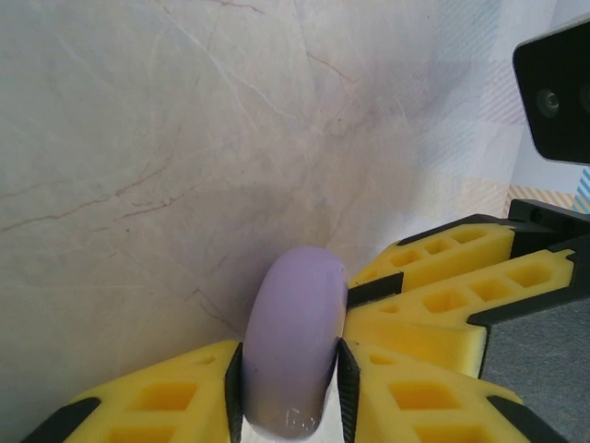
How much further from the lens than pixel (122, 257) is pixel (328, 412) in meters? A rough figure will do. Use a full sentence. The camera's distance to pixel (328, 412) is greater than its distance to pixel (122, 257) by 0.10 meters.
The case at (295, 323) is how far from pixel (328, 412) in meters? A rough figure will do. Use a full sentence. Going straight from pixel (328, 412) to the case at (295, 323) covers 0.11 meters.
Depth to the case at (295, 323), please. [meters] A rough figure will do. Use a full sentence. Looking through the camera, the case at (295, 323) is about 0.08 meters away.
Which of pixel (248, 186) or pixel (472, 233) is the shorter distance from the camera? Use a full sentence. Of pixel (472, 233) and pixel (248, 186), the one nearer the lens is pixel (248, 186).
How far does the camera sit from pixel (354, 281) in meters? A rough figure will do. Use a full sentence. Pixel (354, 281) sits 0.12 meters from the camera.
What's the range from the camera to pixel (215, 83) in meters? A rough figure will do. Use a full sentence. Along the camera's viewing axis, pixel (215, 83) is 0.08 meters out.
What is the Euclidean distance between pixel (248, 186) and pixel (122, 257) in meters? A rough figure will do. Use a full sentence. In the real scene, pixel (248, 186) and pixel (122, 257) are separated by 0.03 meters, point to point.
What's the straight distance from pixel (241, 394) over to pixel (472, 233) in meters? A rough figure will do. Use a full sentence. The distance of pixel (241, 394) from pixel (472, 233) is about 0.10 meters.
